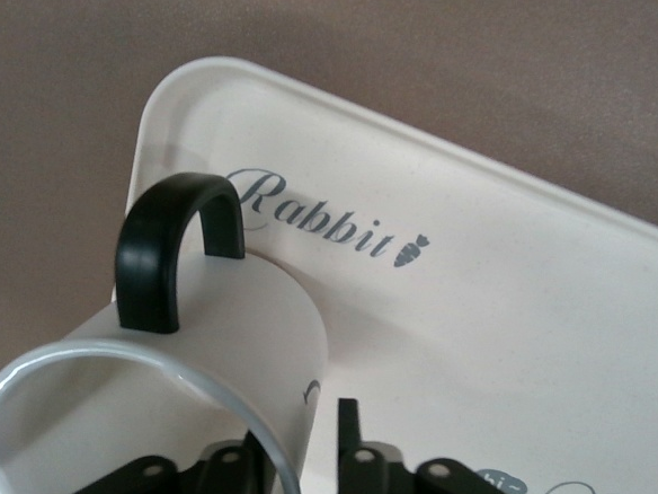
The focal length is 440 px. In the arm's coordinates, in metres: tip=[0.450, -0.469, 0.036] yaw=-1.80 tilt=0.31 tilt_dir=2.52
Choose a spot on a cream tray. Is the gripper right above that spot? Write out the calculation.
Cream tray: at (512, 316)
Spot straight below the gripper: (322, 376)
Offset right in the picture ≈ 0.080 m
Offset up in the picture ≈ 0.034 m
Picture right, in the arm's axes = (cos(yaw), sin(yaw)) = (cos(-1.80), sin(-1.80)) = (-0.227, -0.974)
Picture up, in the arm's axes = (-sin(yaw), cos(yaw)) = (0.974, -0.227)
Move = offset right × picture right + offset up × picture up = 0.080 × (-0.227, -0.974) + 0.034 × (0.974, -0.227) = (0.015, -0.086) m
New position = tip + move = (0.450, -0.469) + (0.015, -0.086) = (0.465, -0.555) m
Length of the move = √(0.015² + (-0.086)²) = 0.087 m
Lined up (within 0.02 m)? 0.087 ≥ 0.02, so no
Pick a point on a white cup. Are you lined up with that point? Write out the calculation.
White cup: at (196, 350)
Spot straight below the gripper: (322, 376)
Offset right in the picture ≈ -0.021 m
Offset up in the picture ≈ 0.058 m
Picture right, in the arm's axes = (cos(yaw), sin(yaw)) = (cos(-1.80), sin(-1.80)) = (-0.227, -0.974)
Picture up, in the arm's axes = (-sin(yaw), cos(yaw)) = (0.974, -0.227)
Move = offset right × picture right + offset up × picture up = -0.021 × (-0.227, -0.974) + 0.058 × (0.974, -0.227) = (0.061, 0.007) m
New position = tip + move = (0.450, -0.469) + (0.061, 0.007) = (0.511, -0.462) m
Length of the move = √(0.061² + 0.007²) = 0.061 m
Lined up (within 0.02 m)? 0.061 ≥ 0.02, so no
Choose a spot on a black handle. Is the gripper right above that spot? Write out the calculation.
Black handle: at (174, 253)
Spot straight below the gripper: (322, 376)
Offset right in the picture ≈ -0.025 m
Offset up in the picture ≈ 0.082 m
Picture right, in the arm's axes = (cos(yaw), sin(yaw)) = (cos(-1.80), sin(-1.80)) = (-0.227, -0.974)
Picture up, in the arm's axes = (-sin(yaw), cos(yaw)) = (0.974, -0.227)
Move = offset right × picture right + offset up × picture up = -0.025 × (-0.227, -0.974) + 0.082 × (0.974, -0.227) = (0.086, 0.006) m
New position = tip + move = (0.450, -0.469) + (0.086, 0.006) = (0.536, -0.463) m
Length of the move = √(0.086² + 0.006²) = 0.086 m
Lined up (within 0.02 m)? 0.086 ≥ 0.02, so no
